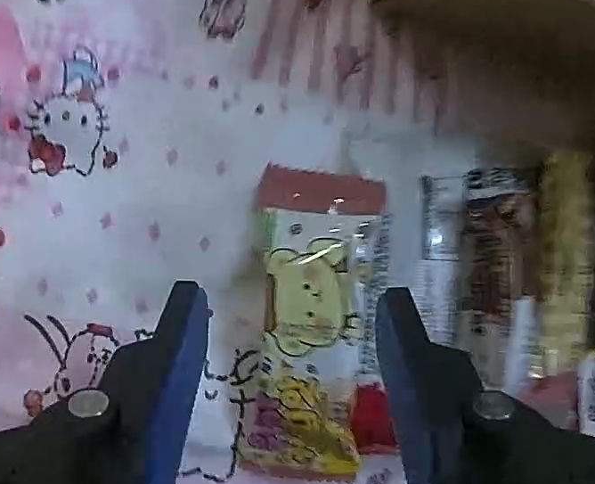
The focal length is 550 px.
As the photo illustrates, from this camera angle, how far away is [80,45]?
147mm

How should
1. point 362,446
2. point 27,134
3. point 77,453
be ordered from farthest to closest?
point 362,446
point 27,134
point 77,453

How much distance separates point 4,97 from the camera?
0.464 feet

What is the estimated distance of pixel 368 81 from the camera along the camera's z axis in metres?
0.18

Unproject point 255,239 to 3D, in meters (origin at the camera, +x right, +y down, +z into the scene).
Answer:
(-0.013, -0.001, 0.171)

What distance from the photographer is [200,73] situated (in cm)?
16.1

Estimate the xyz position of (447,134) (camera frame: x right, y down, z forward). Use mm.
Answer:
(55, -38, 191)

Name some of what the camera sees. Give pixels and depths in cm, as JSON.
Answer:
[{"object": "flat yellow snack packet", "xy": [311, 331], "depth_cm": 15.9}, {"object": "pink cartoon-print cloth", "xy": [4, 90], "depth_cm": 14.1}]

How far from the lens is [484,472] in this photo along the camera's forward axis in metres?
0.07

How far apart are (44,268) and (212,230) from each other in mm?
53

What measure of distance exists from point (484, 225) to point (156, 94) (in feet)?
0.36

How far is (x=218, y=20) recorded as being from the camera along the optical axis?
0.529ft

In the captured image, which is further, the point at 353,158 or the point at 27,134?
the point at 353,158

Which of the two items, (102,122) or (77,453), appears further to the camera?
(102,122)

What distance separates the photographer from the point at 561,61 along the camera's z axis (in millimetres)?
169

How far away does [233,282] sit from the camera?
0.17 m

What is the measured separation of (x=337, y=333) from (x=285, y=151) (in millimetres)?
59

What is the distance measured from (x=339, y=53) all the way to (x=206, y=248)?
0.259 feet
